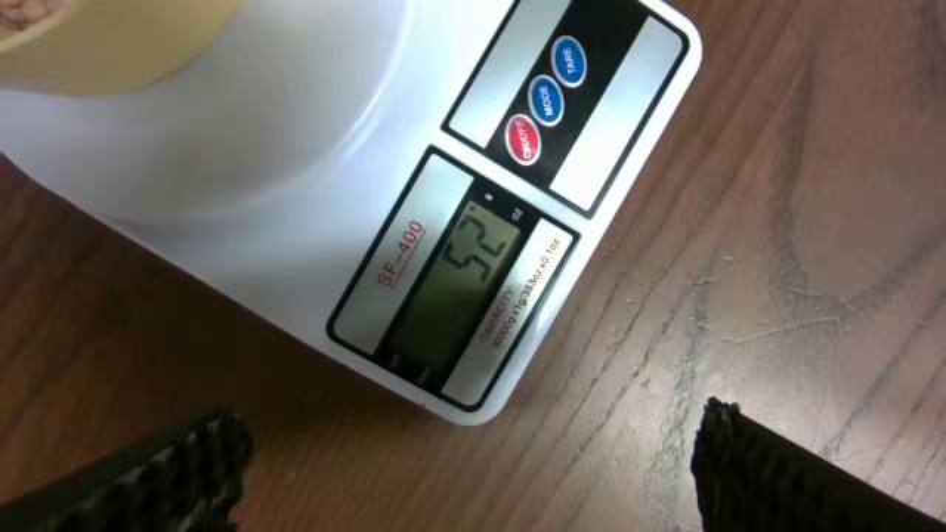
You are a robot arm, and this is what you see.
I need to center on the pale yellow bowl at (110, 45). Shift left or right?
[A] right [B] left
B
How far ahead of your fingertips is the pale yellow bowl, counting only the way the gripper faces?
[A] 6.6 cm [B] 14.1 cm [C] 4.5 cm [D] 9.6 cm
C
How big a vertical shift, in the end effector's frame, aims the gripper at the pale yellow bowl?
[A] up by 7.0 cm [B] down by 7.0 cm
A
